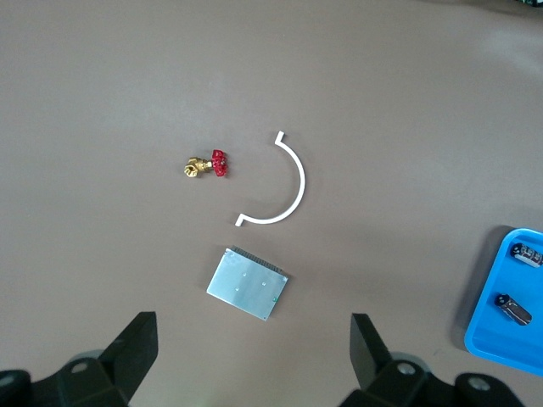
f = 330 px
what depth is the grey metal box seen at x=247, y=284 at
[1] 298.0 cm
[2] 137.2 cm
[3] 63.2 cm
3
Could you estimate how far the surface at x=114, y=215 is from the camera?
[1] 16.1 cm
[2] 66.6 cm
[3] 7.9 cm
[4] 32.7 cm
2
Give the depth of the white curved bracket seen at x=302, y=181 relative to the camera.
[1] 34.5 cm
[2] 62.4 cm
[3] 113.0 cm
2
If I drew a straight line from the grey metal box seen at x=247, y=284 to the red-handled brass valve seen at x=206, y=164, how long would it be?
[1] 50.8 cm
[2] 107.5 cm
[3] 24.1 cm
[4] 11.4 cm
3
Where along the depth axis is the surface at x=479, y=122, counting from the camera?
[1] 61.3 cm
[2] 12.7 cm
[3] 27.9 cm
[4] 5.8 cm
1
